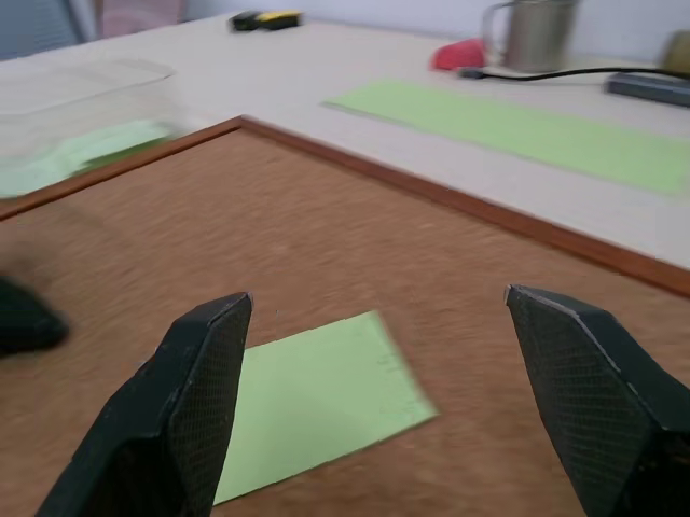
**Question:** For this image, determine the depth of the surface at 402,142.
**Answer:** ~32.2 cm

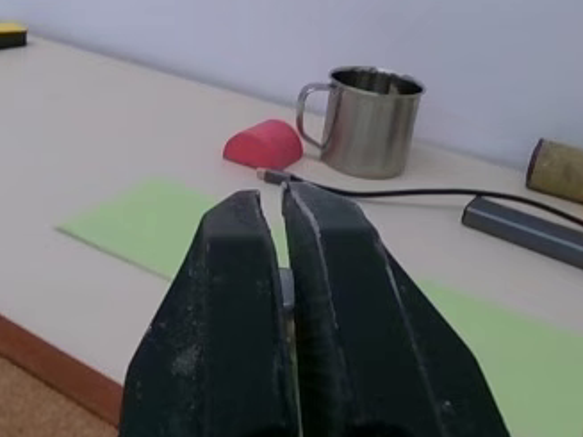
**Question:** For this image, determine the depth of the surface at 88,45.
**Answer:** ~76.0 cm

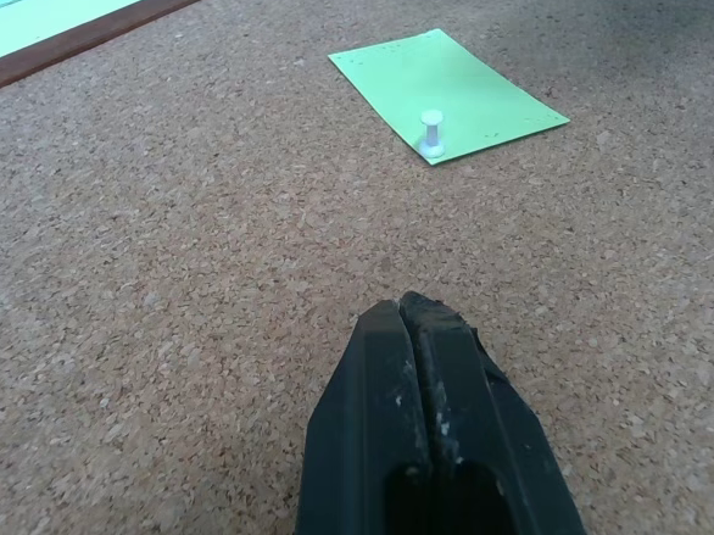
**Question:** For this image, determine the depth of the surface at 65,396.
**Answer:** ~9.8 cm

